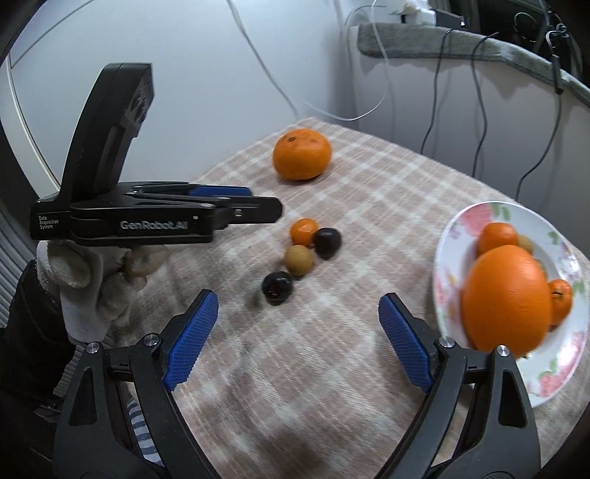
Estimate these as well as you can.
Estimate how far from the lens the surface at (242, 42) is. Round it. The camera is separated from the surface at (242, 42) by 0.27 m.
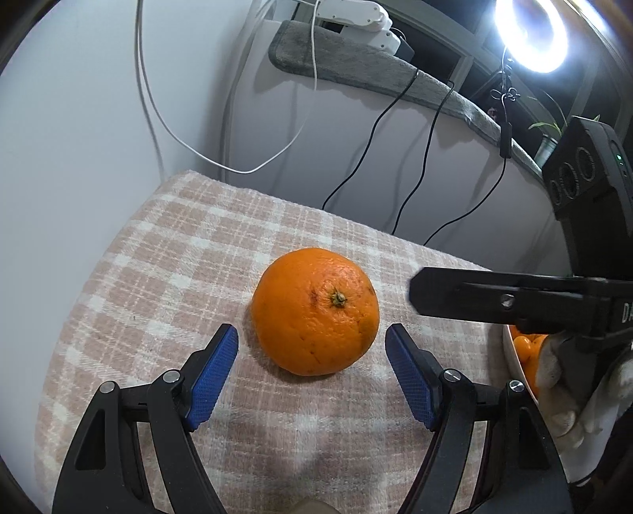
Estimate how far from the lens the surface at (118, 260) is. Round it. The camera is separated from the surface at (118, 260) by 0.14 m.
